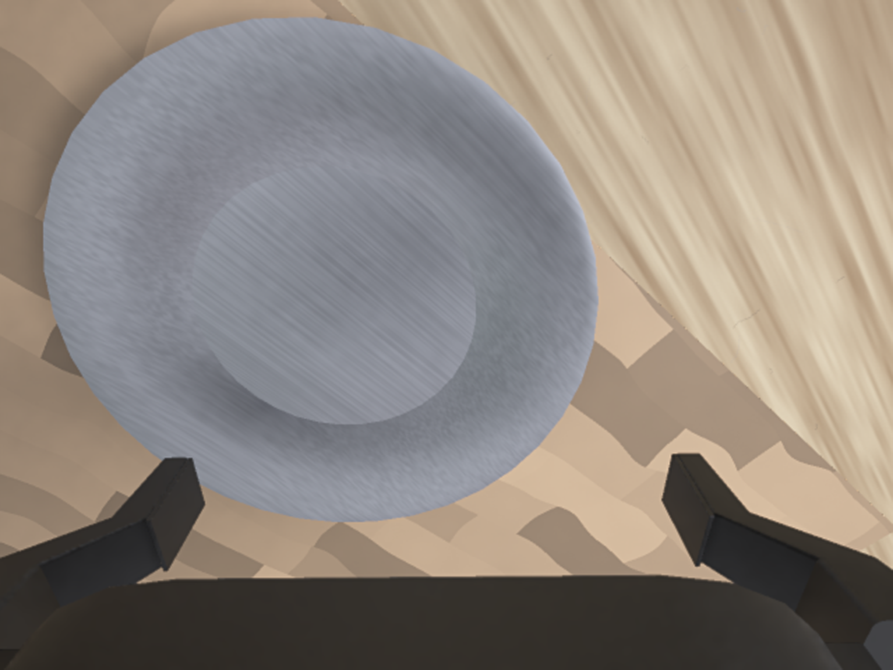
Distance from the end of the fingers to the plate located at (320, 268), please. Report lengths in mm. 70 mm.
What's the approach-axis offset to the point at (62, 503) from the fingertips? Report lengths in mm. 57 mm.
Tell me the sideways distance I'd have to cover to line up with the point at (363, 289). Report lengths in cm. Left: 2.1 cm.
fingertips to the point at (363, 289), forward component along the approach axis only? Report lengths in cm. 5.1 cm.
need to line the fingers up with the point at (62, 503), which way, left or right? Left.
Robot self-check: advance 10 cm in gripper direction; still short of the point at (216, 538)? Nope.
